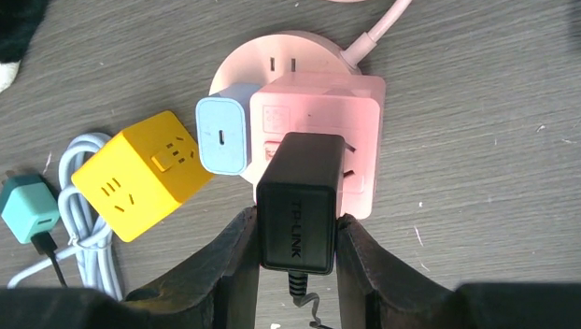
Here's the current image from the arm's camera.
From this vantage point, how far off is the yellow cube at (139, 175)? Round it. About 25cm
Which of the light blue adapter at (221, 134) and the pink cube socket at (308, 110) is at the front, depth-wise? The pink cube socket
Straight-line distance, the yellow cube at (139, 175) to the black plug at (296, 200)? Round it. About 16cm
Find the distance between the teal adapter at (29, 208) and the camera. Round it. About 33cm
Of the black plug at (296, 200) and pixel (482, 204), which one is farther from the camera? Pixel (482, 204)
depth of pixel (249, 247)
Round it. About 12cm
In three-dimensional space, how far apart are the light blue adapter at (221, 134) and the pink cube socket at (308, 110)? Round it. About 6cm
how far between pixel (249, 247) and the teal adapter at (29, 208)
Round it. About 29cm
